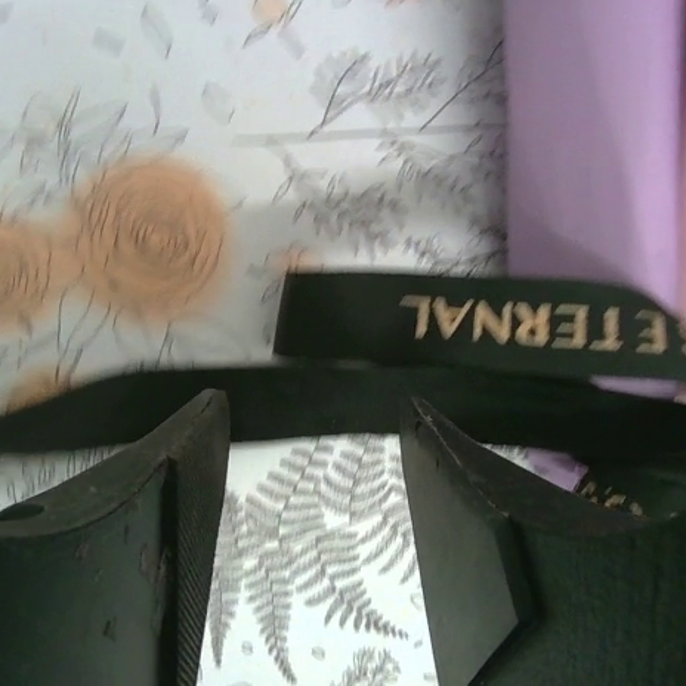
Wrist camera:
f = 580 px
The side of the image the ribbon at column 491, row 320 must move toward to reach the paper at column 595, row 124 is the right.
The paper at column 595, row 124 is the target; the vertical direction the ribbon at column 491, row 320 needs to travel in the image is up.
